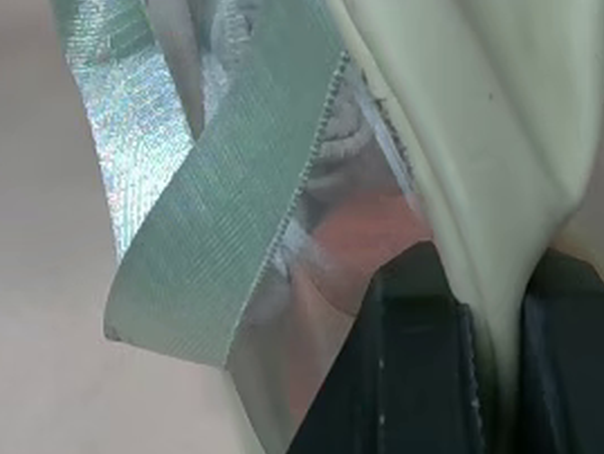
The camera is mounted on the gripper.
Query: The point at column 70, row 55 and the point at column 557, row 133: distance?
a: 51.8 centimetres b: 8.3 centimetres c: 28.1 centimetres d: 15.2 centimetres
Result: d: 15.2 centimetres
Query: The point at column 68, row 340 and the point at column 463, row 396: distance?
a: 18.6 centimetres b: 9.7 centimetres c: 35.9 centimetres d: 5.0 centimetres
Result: a: 18.6 centimetres
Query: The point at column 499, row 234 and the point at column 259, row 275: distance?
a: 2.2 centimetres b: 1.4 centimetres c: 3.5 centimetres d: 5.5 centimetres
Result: d: 5.5 centimetres
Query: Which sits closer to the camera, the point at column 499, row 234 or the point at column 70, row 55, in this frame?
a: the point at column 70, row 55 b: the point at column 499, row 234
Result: b: the point at column 499, row 234
